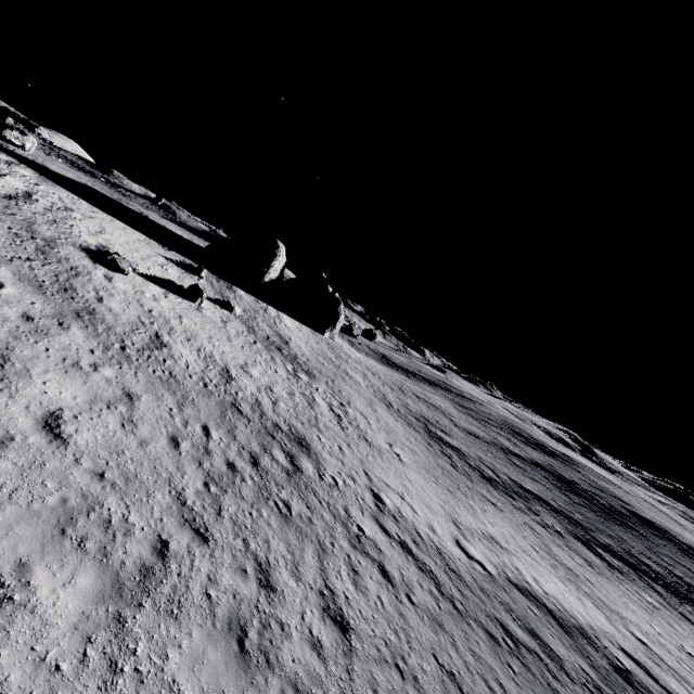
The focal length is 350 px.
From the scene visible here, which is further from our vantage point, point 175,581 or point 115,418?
point 115,418

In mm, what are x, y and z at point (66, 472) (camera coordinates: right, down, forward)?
(-6324, 2825, 7828)

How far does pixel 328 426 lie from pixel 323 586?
11.5m

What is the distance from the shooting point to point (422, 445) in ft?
95.2

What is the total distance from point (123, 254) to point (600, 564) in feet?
126

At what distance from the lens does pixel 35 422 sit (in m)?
8.43

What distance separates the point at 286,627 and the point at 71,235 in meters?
22.3

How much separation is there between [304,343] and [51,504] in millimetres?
30451

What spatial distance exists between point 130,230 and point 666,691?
136ft

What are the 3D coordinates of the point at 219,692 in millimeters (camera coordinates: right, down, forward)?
(-2193, 5945, 5973)

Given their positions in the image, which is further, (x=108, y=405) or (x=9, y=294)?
(x=9, y=294)

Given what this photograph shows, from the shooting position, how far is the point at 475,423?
53062 mm

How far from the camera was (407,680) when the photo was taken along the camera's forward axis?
8.35m

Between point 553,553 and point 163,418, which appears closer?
point 163,418

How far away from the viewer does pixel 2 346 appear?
32.1 feet

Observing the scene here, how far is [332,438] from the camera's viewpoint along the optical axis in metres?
19.6

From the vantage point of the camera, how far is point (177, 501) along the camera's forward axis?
9.06 meters

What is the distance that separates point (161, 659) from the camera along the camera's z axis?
589 cm

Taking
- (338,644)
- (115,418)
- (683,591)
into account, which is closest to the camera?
(338,644)

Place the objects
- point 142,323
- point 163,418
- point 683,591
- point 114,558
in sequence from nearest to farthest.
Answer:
point 114,558
point 163,418
point 142,323
point 683,591

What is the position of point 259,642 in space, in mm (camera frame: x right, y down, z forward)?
(-1791, 6064, 7121)

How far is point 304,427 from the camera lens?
1855 cm

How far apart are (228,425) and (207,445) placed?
1997 millimetres
